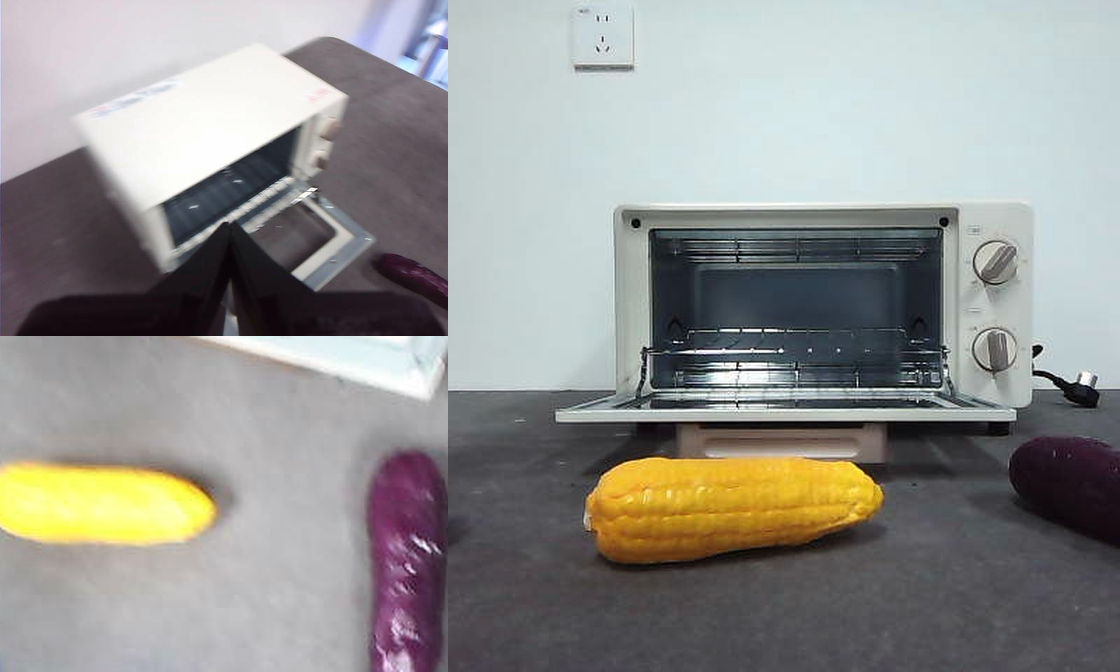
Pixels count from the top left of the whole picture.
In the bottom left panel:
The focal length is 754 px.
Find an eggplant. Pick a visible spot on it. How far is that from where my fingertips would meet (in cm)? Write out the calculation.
Where the fingertips would meet: at (269, 670), depth ≈ 13.4 cm
Eggplant: at (407, 604), depth ≈ 36.0 cm
Ahead = object depth − fingertip depth = 36.0 − 13.4 = 22.6 cm
Right of the fingertips ≈ 6.5 cm
Down from the fingertips ≈ 1.2 cm
Distance = √(ahead² + right² + down²) = √(22.6² + 6.5² + 1.2²) = 23.5 cm
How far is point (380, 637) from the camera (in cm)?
36.5
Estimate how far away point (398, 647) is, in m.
0.361
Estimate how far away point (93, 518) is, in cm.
41.1
